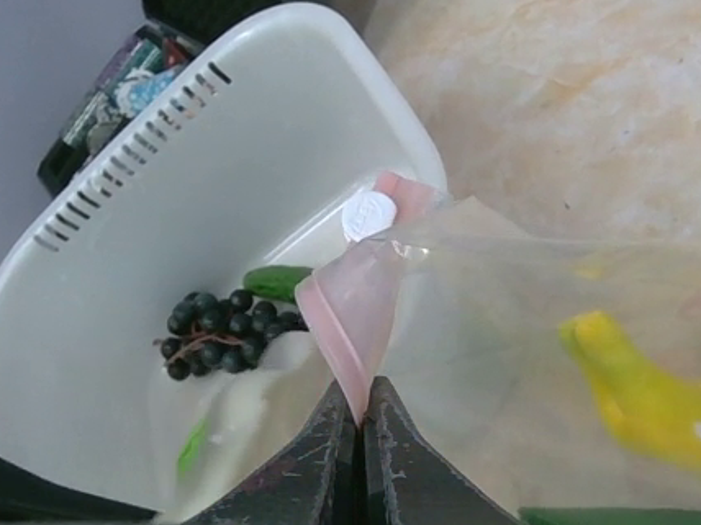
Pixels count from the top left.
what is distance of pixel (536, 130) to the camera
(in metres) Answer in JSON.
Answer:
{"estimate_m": 0.467}
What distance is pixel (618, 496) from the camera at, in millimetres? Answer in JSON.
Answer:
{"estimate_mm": 299}
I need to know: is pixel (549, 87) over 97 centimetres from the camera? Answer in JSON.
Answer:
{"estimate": false}
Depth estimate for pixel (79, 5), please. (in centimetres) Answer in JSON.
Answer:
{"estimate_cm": 87.2}
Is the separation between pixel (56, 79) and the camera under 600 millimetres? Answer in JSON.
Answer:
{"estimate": false}
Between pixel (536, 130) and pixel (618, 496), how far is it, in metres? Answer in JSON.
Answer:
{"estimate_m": 0.254}
